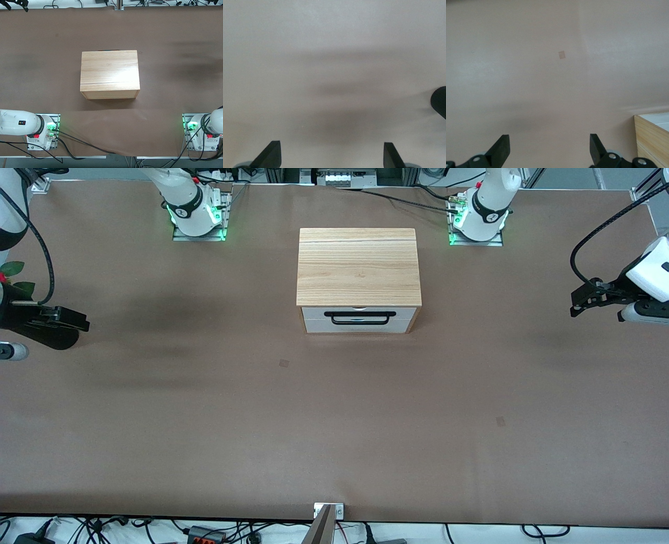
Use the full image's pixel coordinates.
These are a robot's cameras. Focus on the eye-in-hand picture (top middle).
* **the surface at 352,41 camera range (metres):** 0.510
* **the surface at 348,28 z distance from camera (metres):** 0.500
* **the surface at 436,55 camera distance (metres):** 0.517
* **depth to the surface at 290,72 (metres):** 0.540
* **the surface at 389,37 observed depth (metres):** 0.505
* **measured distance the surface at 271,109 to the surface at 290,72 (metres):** 0.141
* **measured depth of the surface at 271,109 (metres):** 0.577
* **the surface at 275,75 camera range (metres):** 0.544
